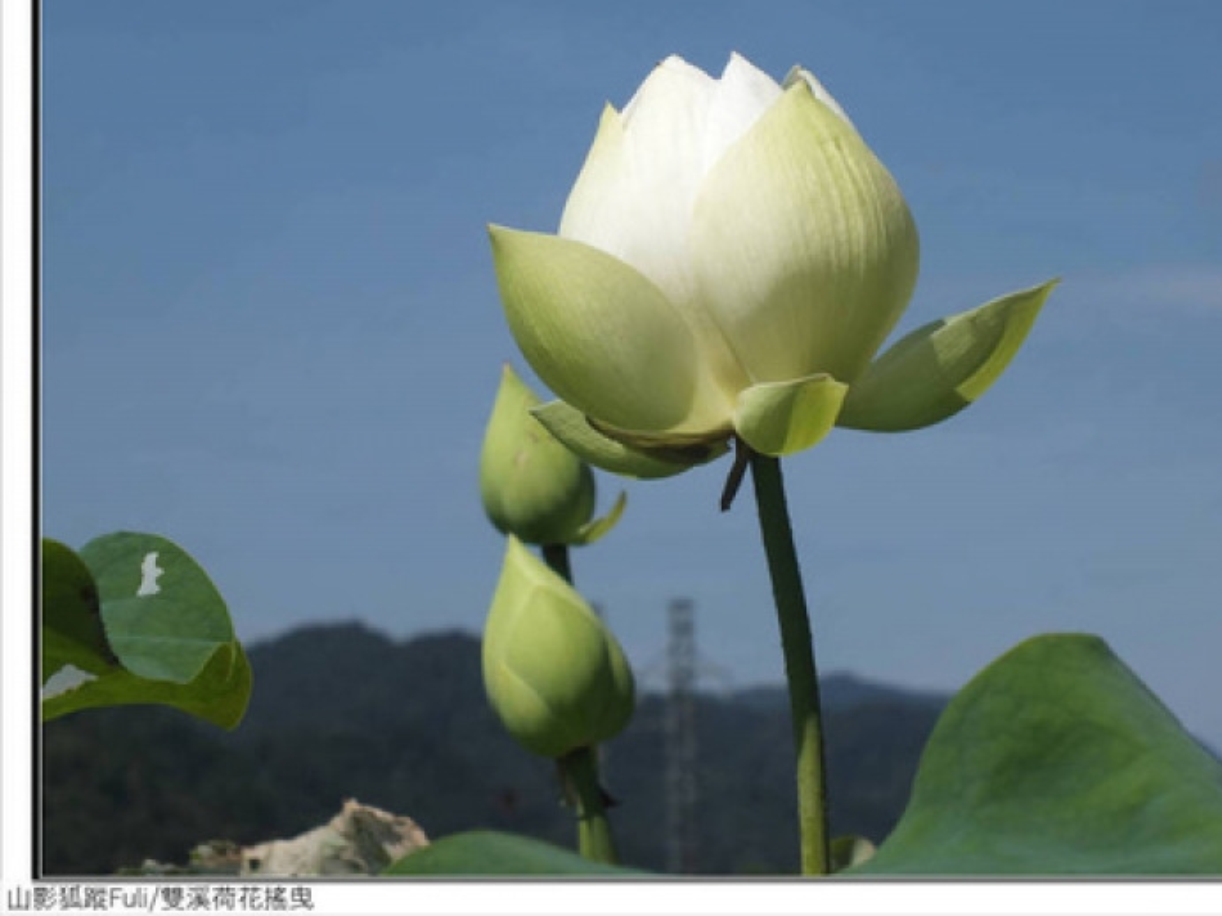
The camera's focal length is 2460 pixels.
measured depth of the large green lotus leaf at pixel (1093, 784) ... 66.4 centimetres.
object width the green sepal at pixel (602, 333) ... 4.3 centimetres.
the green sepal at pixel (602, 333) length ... 8.7 centimetres.
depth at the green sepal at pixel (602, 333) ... 71.6 centimetres.
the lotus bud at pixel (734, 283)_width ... 15.9 centimetres.
